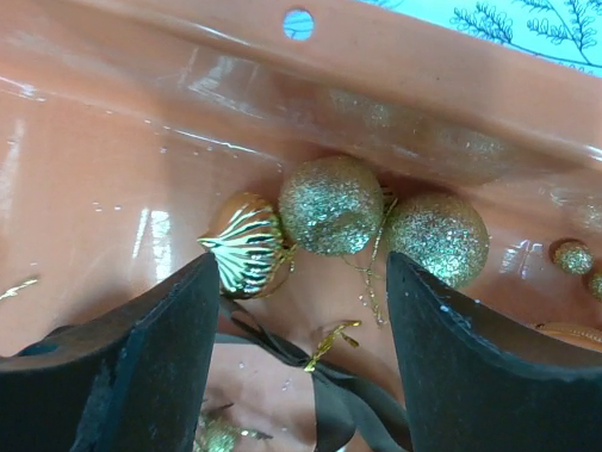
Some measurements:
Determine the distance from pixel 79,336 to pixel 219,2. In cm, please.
roughly 6.5 cm
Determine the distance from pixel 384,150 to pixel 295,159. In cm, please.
roughly 5.0 cm
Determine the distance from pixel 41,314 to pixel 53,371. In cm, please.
roughly 17.2 cm
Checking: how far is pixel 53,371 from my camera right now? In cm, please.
Roughly 5.6 cm.
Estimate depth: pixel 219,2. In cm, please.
It's 8.2 cm away.
